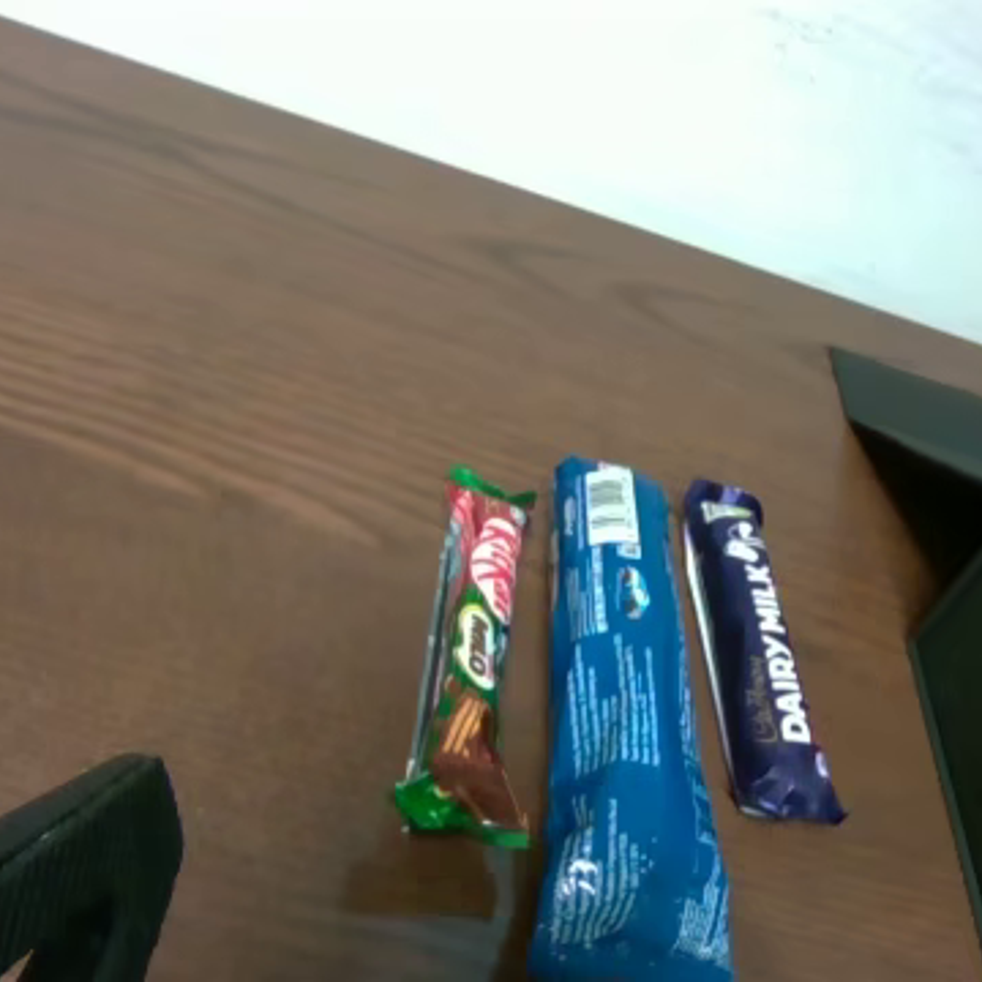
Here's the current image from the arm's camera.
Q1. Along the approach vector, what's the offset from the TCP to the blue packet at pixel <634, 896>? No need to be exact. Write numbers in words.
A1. Eight centimetres.

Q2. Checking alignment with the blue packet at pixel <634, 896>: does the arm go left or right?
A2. Right.

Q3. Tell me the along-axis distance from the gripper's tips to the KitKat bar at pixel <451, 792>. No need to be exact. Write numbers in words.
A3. Ten centimetres.

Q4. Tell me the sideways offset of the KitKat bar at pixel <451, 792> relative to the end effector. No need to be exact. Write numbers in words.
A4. Left: three centimetres.

